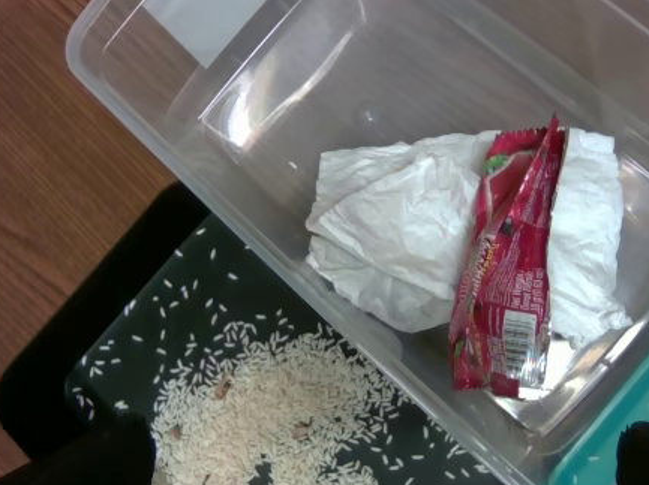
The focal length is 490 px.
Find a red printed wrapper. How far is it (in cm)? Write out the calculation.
Position in the image: (501, 306)
Edges: (494, 393), (516, 132)
Span in pixels = √((516 − 494)² + (393 − 132)²) = 262 px
True span ≈ 12.9 cm
Distance = focal length × true span ÷ span in pixels = 490 × 12.9 ÷ 262 = 24.1 cm
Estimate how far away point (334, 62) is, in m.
0.31
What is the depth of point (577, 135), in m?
0.28
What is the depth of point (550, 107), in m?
0.29
